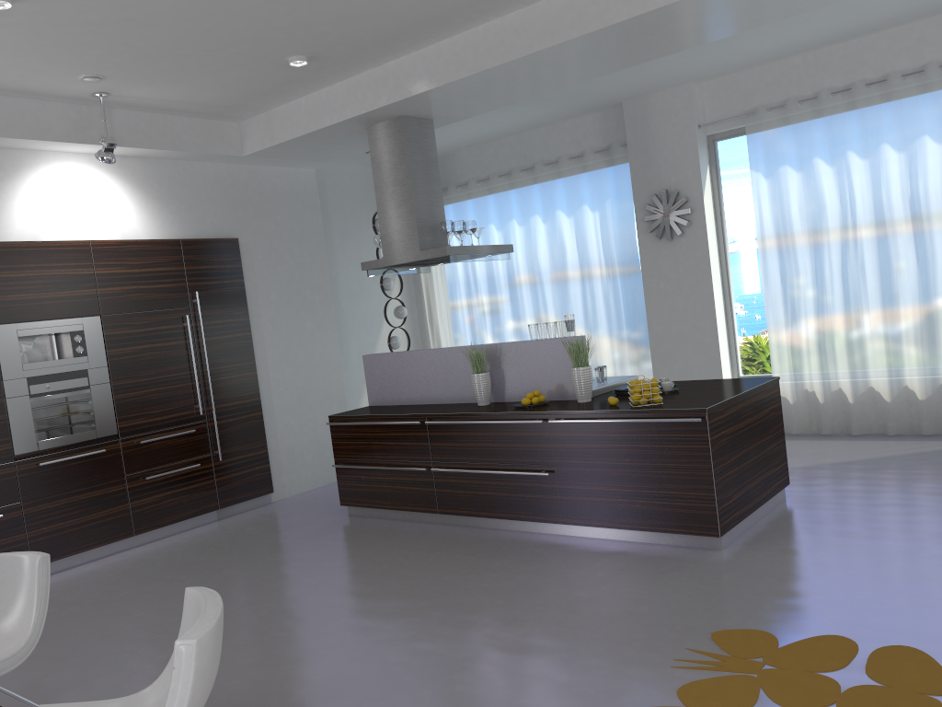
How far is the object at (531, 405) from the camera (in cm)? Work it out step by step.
Opposite edges: (514, 406), (546, 405)
Real size ≈ 23.2 cm
Size in pixels = √((546 - 514)² + (406 - 405)²) = 32 px
Focal length ≈ 820 px
Depth = focal length · real size / size in pixels = 820 · 23.2 / 32 = 594.5 cm
